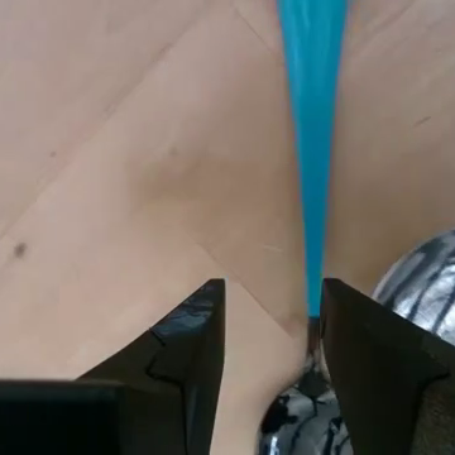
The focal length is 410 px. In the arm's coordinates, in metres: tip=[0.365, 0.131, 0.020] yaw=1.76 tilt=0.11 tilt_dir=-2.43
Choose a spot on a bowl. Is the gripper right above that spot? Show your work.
Bowl: at (295, 415)
Going straight down, the gripper lands at: (267, 273)
Offset right in the picture ≈ 0.011 m
Offset up in the picture ≈ -0.053 m
Picture right, in the arm's axes = (cos(yaw), sin(yaw)) = (cos(1.76), sin(1.76)) = (-0.188, 0.982)
Picture up, in the arm's axes = (-sin(yaw), cos(yaw)) = (-0.982, -0.188)
Move = offset right × picture right + offset up × picture up = 0.011 × (-0.188, 0.982) + (-0.053) × (-0.982, -0.188) = (0.050, 0.021) m
New position = tip + move = (0.365, 0.131) + (0.050, 0.021) = (0.415, 0.152) m
Distance to move = √(0.050² + 0.021²) = 0.054 m
Lined up (within 0.02 m)? 0.054 ≥ 0.02, so no
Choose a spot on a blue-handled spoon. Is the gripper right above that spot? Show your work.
Blue-handled spoon: at (311, 166)
Going straight down, the gripper lands at: (267, 273)
Offset right in the picture ≈ 0.012 m
Offset up in the picture ≈ 0.034 m
Picture right, in the arm's axes = (cos(yaw), sin(yaw)) = (cos(1.76), sin(1.76)) = (-0.188, 0.982)
Picture up, in the arm's axes = (-sin(yaw), cos(yaw)) = (-0.982, -0.188)
Move = offset right × picture right + offset up × picture up = 0.012 × (-0.188, 0.982) + 0.034 × (-0.982, -0.188) = (-0.036, 0.005) m
New position = tip + move = (0.365, 0.131) + (-0.036, 0.005) = (0.329, 0.136) m
Distance to move = √((-0.036)² + 0.005²) = 0.036 m
Lined up (within 0.02 m)? 0.036 ≥ 0.02, so no
